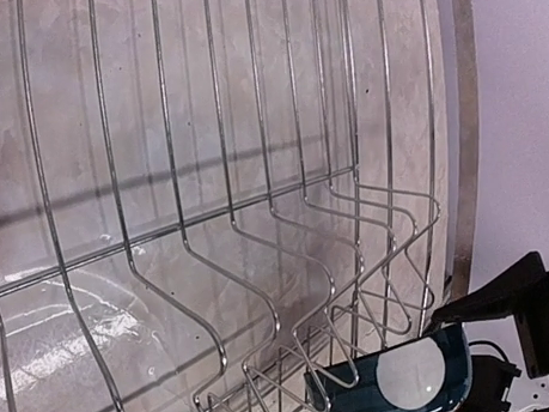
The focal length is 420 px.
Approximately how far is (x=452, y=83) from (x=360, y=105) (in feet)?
0.919

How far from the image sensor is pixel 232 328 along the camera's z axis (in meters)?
0.263

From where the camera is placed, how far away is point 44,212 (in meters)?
0.164

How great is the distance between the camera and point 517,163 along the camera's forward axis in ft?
1.842

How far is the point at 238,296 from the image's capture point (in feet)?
0.866

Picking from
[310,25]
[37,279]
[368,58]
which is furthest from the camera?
[368,58]

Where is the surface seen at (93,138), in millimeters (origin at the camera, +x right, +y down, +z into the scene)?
(-81, -32, 178)

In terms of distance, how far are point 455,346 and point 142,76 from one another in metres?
0.225

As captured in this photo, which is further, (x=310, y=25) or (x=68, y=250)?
(x=310, y=25)

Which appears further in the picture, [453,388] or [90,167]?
[453,388]

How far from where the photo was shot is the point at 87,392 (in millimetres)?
184

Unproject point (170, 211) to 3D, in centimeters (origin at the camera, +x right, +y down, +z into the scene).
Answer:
(-5.4, 0.3, 21.6)

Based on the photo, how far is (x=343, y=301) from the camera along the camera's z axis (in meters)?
0.372

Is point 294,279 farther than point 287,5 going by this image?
Yes

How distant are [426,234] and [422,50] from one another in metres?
0.230

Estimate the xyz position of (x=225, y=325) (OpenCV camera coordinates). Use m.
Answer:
(-0.030, 0.075, 0.258)

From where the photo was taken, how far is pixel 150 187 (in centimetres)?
20.5

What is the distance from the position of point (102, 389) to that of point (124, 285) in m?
0.058

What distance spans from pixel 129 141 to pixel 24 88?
0.058 m

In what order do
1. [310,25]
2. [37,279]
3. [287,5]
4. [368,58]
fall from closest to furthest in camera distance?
[37,279] < [287,5] < [310,25] < [368,58]

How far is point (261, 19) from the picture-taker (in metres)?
0.253

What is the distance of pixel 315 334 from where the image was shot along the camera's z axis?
33.9cm

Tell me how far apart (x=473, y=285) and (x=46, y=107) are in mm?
707
